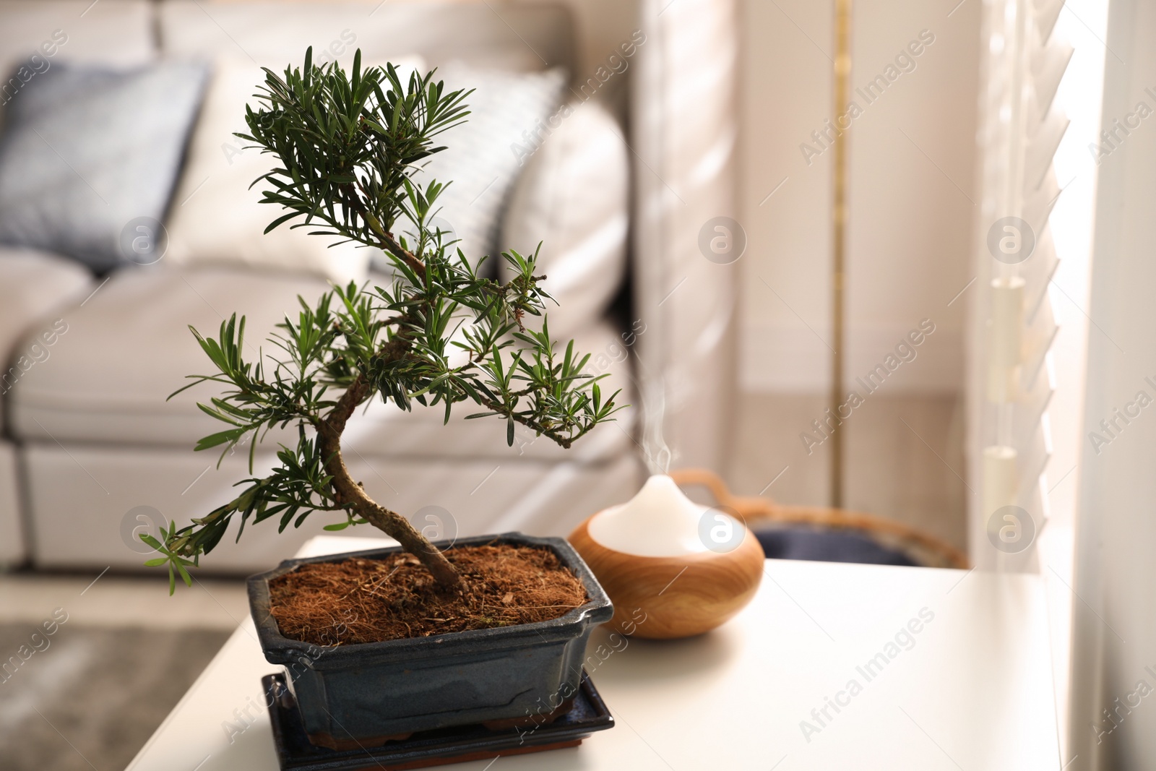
1. Pick the nearer of the spot at <875, 221> and the wicker basket at <826, 519>.
wicker basket at <826, 519>
2. Which has the larger distance to the camera, the white throw pillow at <230, 196> or the wooden oil diffuser at <670, 562>?
white throw pillow
3. Can you estimate how far the wooden oil diffuser at <670, 562> is from the wicker basket at <826, 519>, in feet? Just the number.
2.5
4. Could you estimate how far the dark blue ceramic pot at <433, 665> is from the camera, in feet? Just the number.
3.6
5. Which one is more in the foreground, the spot at <73, 32> or the spot at <262, 552>?
spot at <262, 552>
